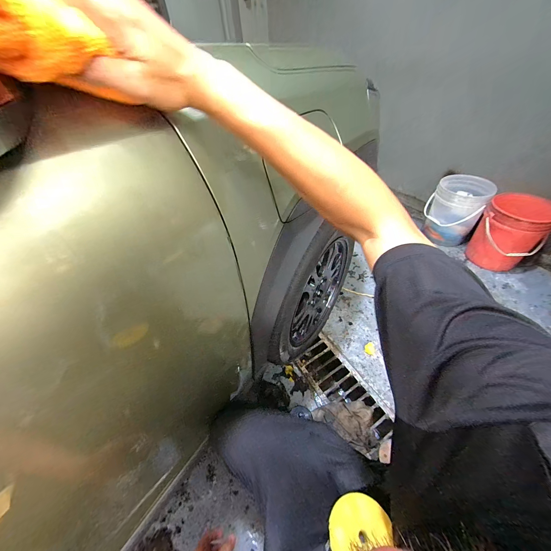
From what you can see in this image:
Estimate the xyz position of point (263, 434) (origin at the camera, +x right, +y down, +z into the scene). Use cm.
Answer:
(-2.5, 35.2, 53.5)

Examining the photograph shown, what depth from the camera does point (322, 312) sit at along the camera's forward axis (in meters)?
1.15

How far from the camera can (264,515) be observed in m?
0.47

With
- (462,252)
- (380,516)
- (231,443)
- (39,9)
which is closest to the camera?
(39,9)

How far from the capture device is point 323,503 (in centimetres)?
45.3

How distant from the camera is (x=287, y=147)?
27.2cm

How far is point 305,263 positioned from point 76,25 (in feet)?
2.03

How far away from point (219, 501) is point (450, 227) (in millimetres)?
1785

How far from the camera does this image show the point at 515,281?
132.4 centimetres

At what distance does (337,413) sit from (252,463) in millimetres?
548

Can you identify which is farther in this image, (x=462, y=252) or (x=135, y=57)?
(x=462, y=252)

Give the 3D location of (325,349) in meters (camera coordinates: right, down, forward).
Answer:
(0.239, 0.350, 1.148)

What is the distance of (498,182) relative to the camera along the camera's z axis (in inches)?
54.20

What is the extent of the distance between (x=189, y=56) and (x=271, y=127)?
0.11 metres

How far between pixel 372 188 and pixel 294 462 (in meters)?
0.54

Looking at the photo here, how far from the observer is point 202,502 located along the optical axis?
798 millimetres

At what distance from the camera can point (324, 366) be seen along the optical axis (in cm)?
120.2

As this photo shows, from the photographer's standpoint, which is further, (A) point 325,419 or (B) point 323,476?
(A) point 325,419

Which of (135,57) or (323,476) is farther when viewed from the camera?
(323,476)

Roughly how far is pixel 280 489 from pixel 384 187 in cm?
57.6

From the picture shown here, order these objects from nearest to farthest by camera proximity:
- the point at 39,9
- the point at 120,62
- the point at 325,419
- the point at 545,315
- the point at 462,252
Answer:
the point at 39,9 → the point at 120,62 → the point at 325,419 → the point at 545,315 → the point at 462,252

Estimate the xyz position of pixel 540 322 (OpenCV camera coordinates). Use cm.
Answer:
(126.0, 22.2, 115.1)

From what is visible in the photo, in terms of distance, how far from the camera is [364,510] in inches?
14.97
